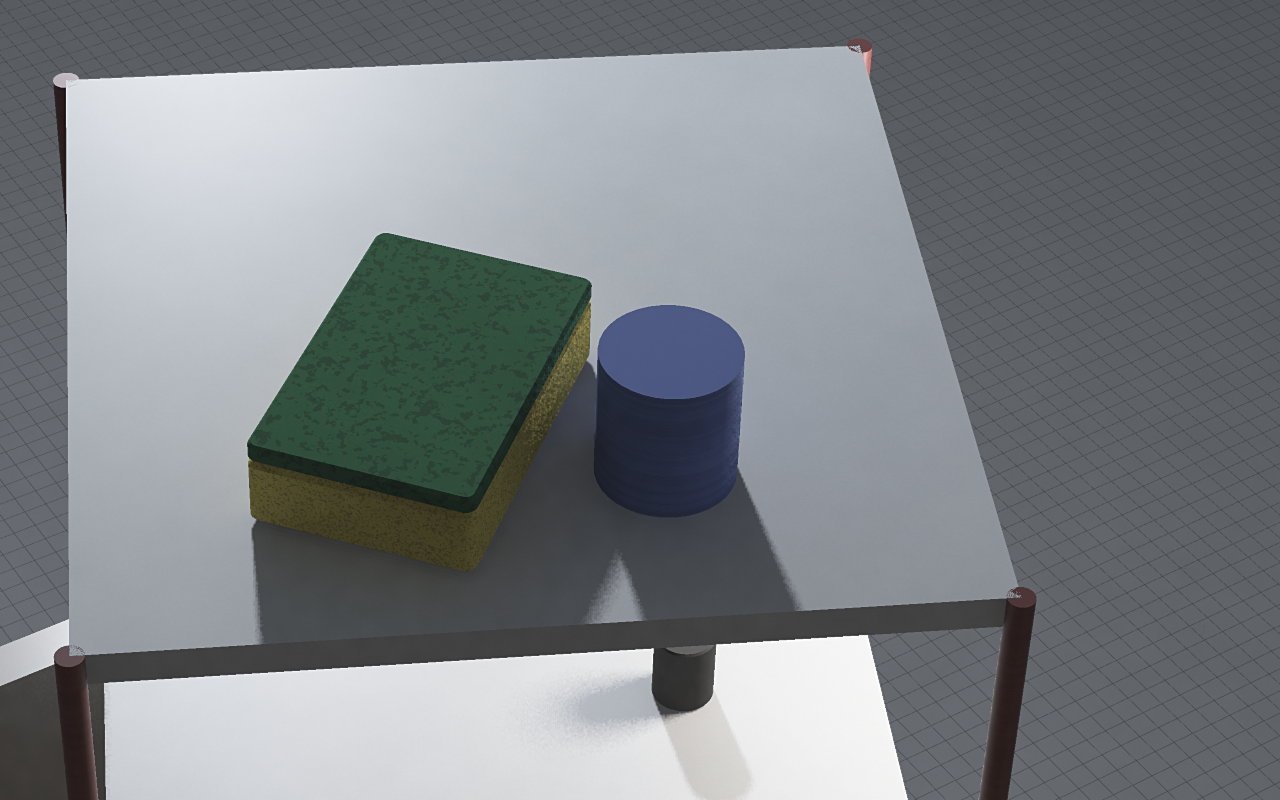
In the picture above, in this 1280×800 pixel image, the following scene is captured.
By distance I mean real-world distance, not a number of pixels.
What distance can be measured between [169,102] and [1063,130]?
84.00 inches

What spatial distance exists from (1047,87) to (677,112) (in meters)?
2.14

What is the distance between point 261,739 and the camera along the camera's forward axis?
3.973 feet

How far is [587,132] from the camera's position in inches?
46.05

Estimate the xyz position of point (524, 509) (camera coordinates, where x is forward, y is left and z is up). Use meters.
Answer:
(1.031, 0.033, -0.031)

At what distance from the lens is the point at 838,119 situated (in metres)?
1.18

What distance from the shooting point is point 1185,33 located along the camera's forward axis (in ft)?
11.02

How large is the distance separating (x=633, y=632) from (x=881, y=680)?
5.621 feet

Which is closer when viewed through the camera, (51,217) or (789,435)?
(789,435)

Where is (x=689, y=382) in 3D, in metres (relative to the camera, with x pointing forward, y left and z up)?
(1.007, -0.014, 0.005)

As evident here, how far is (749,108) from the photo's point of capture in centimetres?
118.3

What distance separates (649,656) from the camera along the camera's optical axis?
4.092 ft

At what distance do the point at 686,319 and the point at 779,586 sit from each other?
81 millimetres

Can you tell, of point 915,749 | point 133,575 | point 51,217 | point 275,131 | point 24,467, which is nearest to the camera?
point 133,575

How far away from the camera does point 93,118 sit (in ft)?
3.83

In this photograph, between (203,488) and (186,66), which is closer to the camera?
(203,488)

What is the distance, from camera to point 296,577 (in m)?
1.01

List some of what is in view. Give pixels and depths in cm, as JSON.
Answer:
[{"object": "cylinder", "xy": [668, 410], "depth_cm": 100.4}]
